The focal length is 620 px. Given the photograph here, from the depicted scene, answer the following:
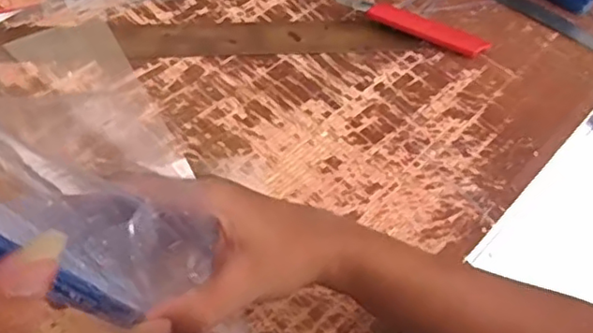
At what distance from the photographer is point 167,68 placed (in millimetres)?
617

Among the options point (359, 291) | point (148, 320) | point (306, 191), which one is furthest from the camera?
point (306, 191)

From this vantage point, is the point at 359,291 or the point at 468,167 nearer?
the point at 359,291

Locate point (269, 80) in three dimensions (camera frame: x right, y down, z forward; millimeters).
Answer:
(-26, -87, 614)

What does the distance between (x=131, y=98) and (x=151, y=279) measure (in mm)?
306

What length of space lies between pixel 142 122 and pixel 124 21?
0.142 meters

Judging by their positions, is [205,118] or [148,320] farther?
[205,118]

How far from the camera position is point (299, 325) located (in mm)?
478

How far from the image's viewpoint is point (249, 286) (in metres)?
0.359

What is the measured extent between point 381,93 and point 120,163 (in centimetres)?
25.5

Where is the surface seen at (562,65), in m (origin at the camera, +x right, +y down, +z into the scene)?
(0.283, -0.108, 0.639)

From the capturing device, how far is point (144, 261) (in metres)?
0.321

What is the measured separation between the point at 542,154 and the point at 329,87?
213 mm

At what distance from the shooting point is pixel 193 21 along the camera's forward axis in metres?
0.661

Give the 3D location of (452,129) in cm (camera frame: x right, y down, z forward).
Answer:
(14.9, -3.7, 58.6)

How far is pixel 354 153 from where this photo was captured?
1.865 feet

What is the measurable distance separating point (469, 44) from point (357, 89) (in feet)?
0.441

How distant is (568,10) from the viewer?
68.0 cm

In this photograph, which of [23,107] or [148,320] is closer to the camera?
[148,320]

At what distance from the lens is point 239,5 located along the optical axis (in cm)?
67.4

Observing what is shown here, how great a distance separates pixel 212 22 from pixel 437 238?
0.329m

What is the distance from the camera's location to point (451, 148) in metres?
0.573

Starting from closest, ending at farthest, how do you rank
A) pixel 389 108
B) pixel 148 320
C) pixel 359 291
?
pixel 148 320 < pixel 359 291 < pixel 389 108
